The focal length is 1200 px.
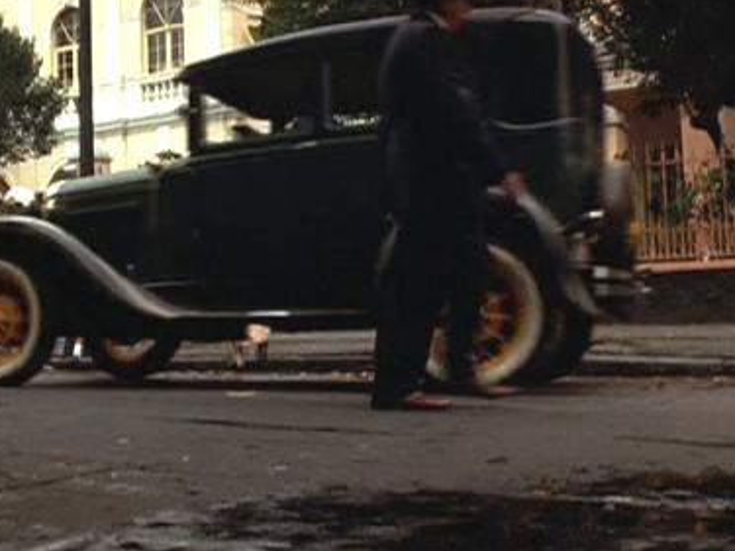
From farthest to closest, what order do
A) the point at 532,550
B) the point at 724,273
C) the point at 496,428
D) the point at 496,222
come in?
the point at 724,273, the point at 496,222, the point at 496,428, the point at 532,550

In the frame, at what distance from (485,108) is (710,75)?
1175cm

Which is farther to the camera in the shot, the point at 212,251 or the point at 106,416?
the point at 212,251

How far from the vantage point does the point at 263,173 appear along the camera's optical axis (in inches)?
286

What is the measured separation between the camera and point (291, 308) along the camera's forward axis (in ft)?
23.6

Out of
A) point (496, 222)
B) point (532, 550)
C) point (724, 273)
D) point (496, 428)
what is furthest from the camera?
point (724, 273)

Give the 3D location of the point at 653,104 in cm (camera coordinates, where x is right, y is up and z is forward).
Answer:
(485, 291, 2085)

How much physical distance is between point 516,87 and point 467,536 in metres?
4.38

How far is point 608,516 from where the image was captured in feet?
10.5

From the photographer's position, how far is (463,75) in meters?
5.81

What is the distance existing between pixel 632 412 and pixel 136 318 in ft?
10.5

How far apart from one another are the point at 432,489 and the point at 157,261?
14.6 ft

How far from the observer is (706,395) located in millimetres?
6926

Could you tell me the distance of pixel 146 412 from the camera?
5.68 meters

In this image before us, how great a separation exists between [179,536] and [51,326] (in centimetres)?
500

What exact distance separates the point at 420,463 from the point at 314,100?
140 inches

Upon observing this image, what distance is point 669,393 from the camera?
7185 mm

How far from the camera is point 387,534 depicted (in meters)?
3.00

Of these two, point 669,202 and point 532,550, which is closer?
point 532,550

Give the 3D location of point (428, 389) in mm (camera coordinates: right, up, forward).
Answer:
(336, -635, 6797)

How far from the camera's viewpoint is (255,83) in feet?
24.2

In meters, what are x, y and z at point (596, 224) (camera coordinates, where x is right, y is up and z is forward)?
(1.31, 0.29, 7.01)

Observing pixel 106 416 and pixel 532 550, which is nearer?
pixel 532 550
